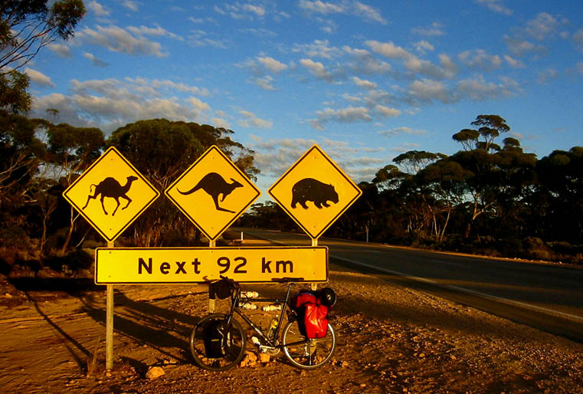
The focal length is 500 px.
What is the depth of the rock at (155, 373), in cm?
522.7
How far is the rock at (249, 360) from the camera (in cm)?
568.0
